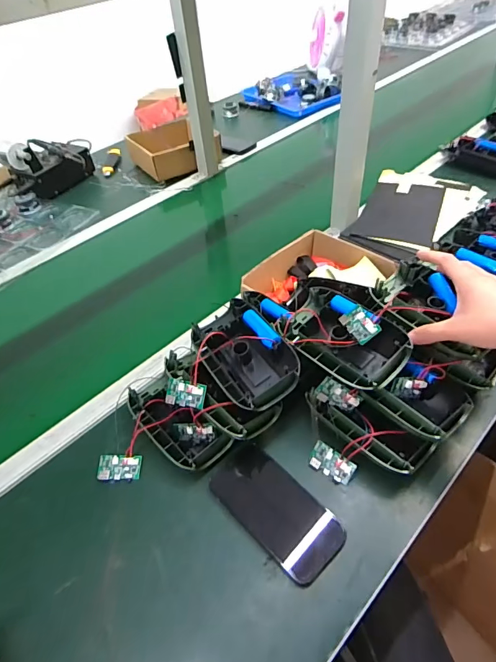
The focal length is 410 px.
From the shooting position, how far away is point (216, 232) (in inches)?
47.80

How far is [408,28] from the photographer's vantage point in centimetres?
185.5

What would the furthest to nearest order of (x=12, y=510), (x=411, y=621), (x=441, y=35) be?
(x=441, y=35)
(x=411, y=621)
(x=12, y=510)

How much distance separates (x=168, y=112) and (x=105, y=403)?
2153mm

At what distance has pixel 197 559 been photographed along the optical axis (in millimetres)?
455

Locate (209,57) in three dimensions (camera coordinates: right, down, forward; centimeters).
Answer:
(-14.9, -105.9, 159.5)

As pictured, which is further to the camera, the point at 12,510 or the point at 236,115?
the point at 236,115

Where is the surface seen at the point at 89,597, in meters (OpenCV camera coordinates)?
(-0.173, 0.290, 0.439)

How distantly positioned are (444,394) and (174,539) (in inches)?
14.95

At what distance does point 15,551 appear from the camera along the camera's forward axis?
18.57 inches

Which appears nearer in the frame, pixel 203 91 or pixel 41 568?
pixel 41 568

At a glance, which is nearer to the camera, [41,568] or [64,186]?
[41,568]

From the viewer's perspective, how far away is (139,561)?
1.522 ft

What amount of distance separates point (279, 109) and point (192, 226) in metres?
0.505

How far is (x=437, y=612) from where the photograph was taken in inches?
39.71

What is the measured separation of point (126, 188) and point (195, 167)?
0.623 ft

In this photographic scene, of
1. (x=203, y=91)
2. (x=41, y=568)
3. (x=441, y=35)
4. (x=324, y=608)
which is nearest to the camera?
(x=324, y=608)

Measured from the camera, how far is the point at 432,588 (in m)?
1.026

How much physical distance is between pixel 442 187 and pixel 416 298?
0.517m

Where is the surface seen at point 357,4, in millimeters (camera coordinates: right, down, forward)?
(158, -473, 600)

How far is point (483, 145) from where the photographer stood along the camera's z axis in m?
0.993

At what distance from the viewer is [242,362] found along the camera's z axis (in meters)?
0.539

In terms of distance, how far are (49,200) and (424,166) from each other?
38.22 inches
